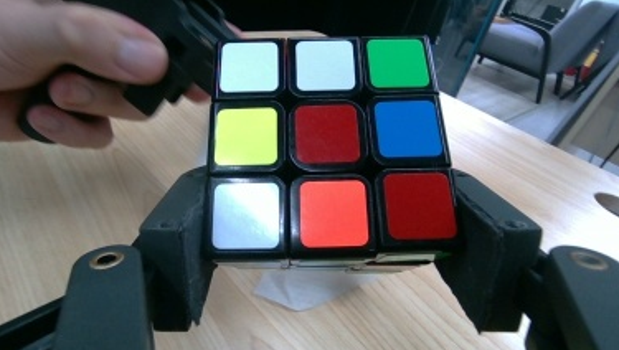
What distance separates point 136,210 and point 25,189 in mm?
73

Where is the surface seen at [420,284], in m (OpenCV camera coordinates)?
(0.070, 0.070, 0.233)

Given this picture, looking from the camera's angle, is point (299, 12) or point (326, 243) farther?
point (299, 12)

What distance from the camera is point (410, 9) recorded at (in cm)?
131.5

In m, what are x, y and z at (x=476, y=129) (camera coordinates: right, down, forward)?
(0.212, -0.058, 0.466)

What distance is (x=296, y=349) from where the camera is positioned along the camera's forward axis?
7.10 inches

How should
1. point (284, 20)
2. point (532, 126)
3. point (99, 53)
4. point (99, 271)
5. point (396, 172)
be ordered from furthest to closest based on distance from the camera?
point (532, 126) > point (284, 20) > point (99, 53) > point (396, 172) > point (99, 271)

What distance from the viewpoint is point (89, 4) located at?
0.139 meters

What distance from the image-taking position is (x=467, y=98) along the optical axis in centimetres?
262.4

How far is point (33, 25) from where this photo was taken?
0.127 m

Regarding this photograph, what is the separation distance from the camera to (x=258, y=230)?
3.08 inches

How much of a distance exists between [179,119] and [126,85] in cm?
17.1

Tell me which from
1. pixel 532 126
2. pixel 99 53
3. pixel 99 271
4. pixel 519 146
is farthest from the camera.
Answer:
pixel 532 126

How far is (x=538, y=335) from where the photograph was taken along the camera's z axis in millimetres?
67

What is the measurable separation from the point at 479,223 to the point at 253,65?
6.2 cm

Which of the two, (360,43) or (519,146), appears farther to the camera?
(519,146)

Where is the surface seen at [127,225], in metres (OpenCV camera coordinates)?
(-0.113, 0.031, 0.218)

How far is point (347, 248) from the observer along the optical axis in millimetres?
77

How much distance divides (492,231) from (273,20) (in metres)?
1.406

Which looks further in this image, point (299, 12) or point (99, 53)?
point (299, 12)

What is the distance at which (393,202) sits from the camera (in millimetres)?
79

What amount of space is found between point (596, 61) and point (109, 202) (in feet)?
13.311

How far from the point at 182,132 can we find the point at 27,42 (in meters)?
0.186
